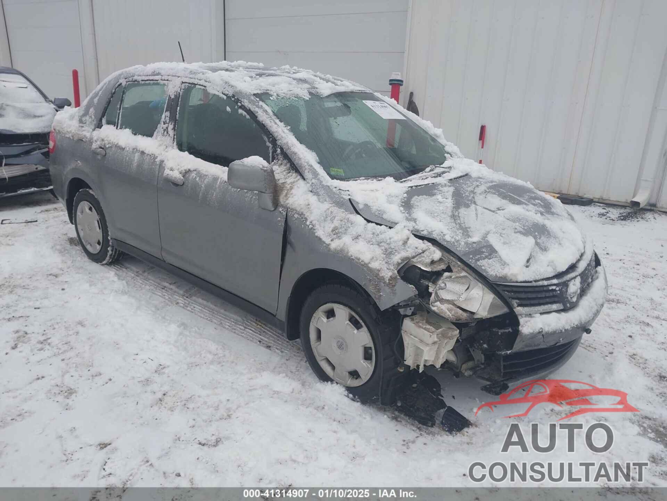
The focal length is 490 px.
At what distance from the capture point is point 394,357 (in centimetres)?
252

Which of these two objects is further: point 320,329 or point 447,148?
point 447,148

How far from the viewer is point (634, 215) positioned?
244 inches

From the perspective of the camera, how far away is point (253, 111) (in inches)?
119

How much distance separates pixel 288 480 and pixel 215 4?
9.09 metres

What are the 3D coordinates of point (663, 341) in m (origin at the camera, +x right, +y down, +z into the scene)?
(2.31, 0.64, 3.45)

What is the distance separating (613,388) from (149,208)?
3313 mm

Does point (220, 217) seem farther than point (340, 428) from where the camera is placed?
Yes

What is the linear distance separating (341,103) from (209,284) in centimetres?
154

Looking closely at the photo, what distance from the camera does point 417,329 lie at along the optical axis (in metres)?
2.38

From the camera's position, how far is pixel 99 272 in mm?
4332

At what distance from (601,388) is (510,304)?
1113 millimetres

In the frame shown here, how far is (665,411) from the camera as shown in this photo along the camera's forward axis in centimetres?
274

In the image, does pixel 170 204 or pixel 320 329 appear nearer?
pixel 320 329

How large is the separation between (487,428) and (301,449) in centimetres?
99

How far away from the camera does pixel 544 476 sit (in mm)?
2301

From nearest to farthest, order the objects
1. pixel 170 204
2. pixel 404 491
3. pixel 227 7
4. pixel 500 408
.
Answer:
1. pixel 404 491
2. pixel 500 408
3. pixel 170 204
4. pixel 227 7

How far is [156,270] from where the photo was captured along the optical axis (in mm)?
4430

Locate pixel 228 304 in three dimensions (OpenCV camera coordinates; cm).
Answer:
(-82, 42, 383)

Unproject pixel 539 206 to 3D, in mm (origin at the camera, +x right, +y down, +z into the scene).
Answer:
(1286, -276, 3068)

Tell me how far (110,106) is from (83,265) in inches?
56.7

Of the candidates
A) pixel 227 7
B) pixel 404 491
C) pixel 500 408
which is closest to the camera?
pixel 404 491

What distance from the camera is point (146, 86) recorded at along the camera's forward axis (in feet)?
12.5
